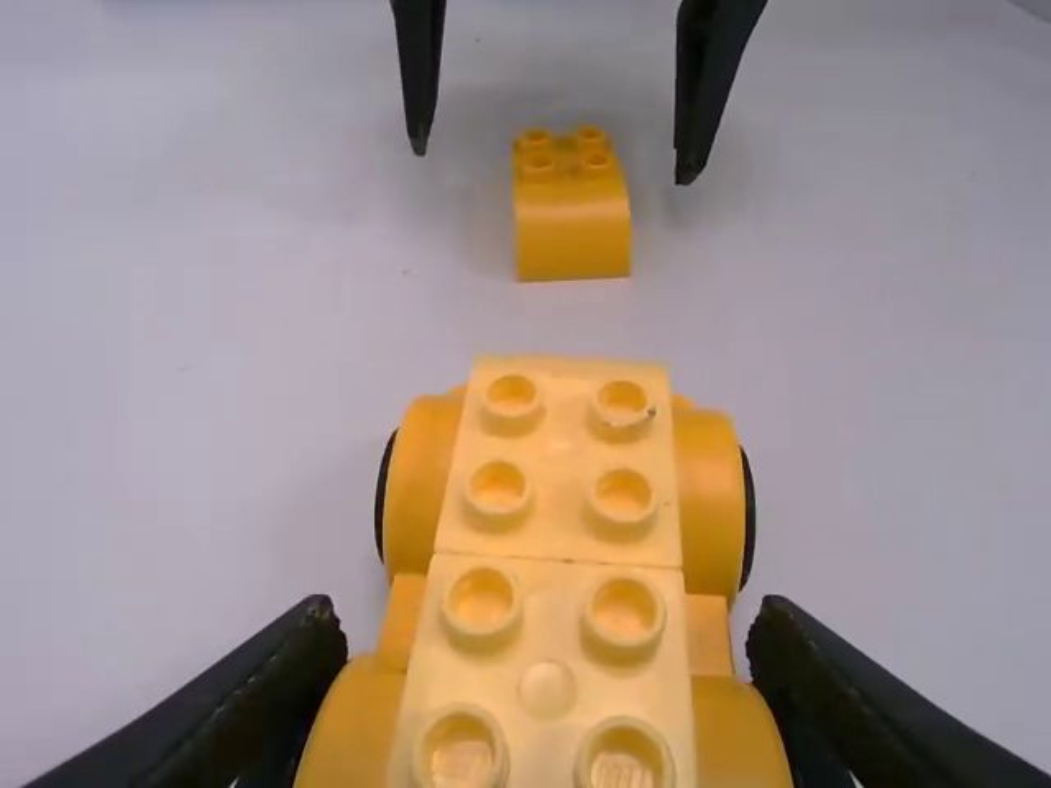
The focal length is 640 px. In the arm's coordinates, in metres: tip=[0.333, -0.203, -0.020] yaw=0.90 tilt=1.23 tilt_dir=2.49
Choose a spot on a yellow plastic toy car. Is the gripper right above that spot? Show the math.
Yellow plastic toy car: at (562, 452)
Spot straight below the gripper: (542, 632)
Offset right in the picture ≈ 0.005 m
Offset up in the picture ≈ 0.016 m
Picture right, in the arm's axes = (cos(yaw), sin(yaw)) = (cos(0.90), sin(0.90)) = (0.622, 0.783)
Picture up, in the arm's axes = (-sin(yaw), cos(yaw)) = (-0.783, 0.622)
Move = offset right × picture right + offset up × picture up = 0.005 × (0.622, 0.783) + 0.016 × (-0.783, 0.622) = (-0.009, 0.014) m
Goal = tip + move = (0.333, -0.203) + (-0.009, 0.014) = (0.324, -0.189) m
Distance to move = √((-0.009)² + 0.014²) = 0.017 m
Lined up (within 0.02 m)? 0.017 < 0.02, so yes
